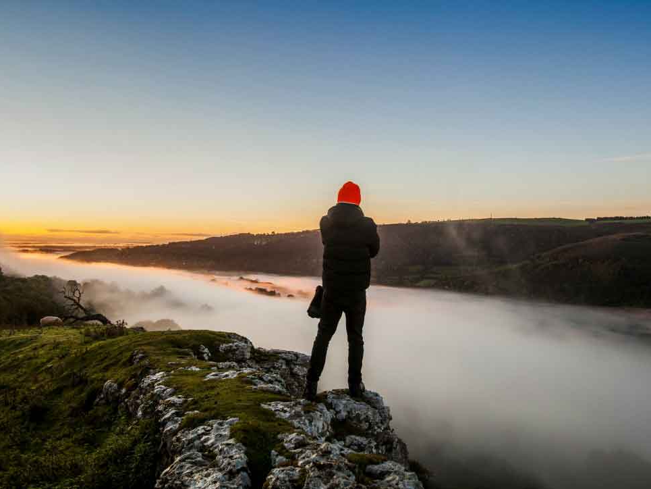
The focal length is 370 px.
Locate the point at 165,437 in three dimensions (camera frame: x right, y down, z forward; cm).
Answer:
(-304, 366, 706)

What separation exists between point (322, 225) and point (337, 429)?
15.6ft

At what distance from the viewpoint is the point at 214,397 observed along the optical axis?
810 cm

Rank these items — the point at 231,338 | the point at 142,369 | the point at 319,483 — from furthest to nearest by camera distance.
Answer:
the point at 231,338 > the point at 142,369 > the point at 319,483

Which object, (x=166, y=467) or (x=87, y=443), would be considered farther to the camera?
(x=87, y=443)

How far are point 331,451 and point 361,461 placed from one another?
1.80 feet

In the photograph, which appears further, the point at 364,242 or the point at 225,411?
the point at 364,242

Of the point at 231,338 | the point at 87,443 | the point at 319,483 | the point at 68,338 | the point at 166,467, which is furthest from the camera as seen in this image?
the point at 68,338

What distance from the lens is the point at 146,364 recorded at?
35.8ft

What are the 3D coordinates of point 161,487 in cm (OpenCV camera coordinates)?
(-249, 369, 563)

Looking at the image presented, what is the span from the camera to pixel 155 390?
8875 mm

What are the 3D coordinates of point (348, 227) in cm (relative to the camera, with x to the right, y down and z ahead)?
(53, -38, 863)

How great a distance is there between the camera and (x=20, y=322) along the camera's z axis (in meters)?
45.9

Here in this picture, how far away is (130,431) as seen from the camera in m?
8.02

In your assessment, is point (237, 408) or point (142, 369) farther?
point (142, 369)

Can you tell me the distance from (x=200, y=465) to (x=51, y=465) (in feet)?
13.1

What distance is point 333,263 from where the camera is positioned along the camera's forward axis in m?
8.70

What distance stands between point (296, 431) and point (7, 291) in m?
86.7

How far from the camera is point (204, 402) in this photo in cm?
782

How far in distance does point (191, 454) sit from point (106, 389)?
5.77 meters

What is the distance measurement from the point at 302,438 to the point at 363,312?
3410 mm

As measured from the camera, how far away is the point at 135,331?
73.4 ft

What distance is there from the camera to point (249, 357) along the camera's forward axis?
44.3ft
